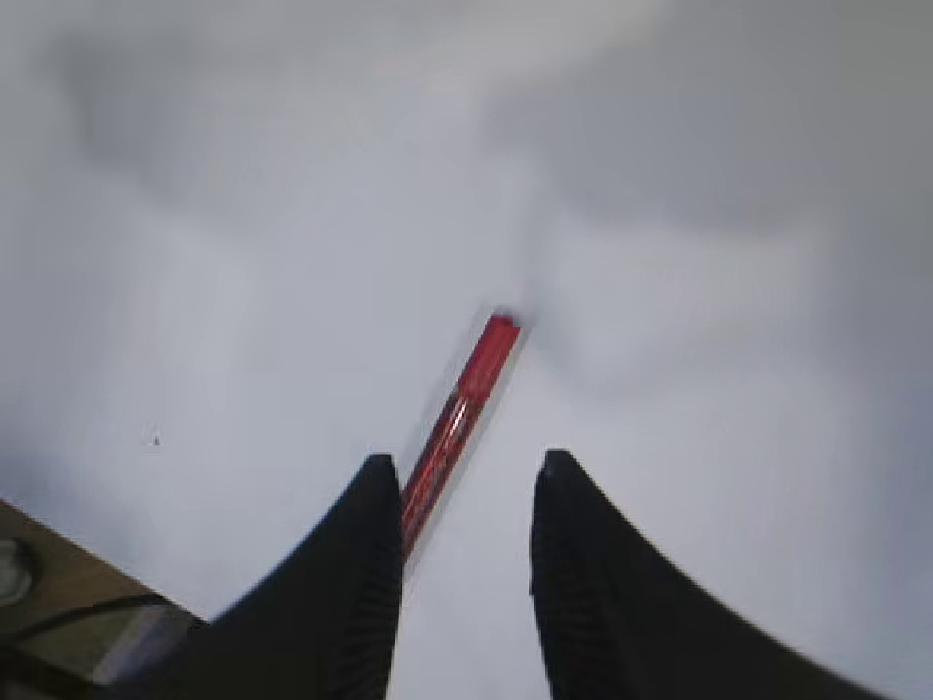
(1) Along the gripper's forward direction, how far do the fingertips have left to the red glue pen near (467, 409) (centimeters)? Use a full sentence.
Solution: The fingertips would come level with the red glue pen near (467, 409) after a forward move of 14 cm.
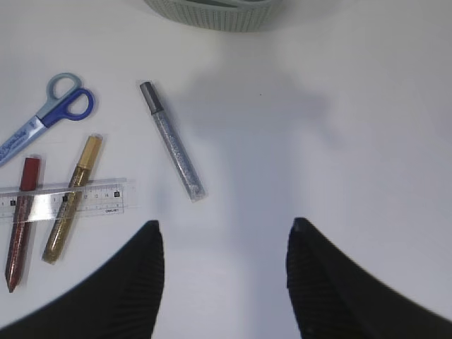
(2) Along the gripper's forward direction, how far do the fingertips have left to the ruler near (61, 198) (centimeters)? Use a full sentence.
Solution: The fingertips would come level with the ruler near (61, 198) after a forward move of 20 cm.
